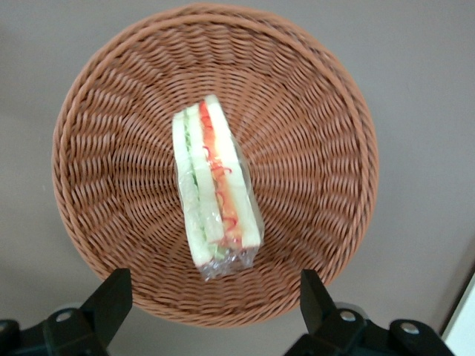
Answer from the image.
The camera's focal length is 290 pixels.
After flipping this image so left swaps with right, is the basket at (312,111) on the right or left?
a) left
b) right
a) left
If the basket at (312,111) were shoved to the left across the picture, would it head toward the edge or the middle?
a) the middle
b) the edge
a) the middle
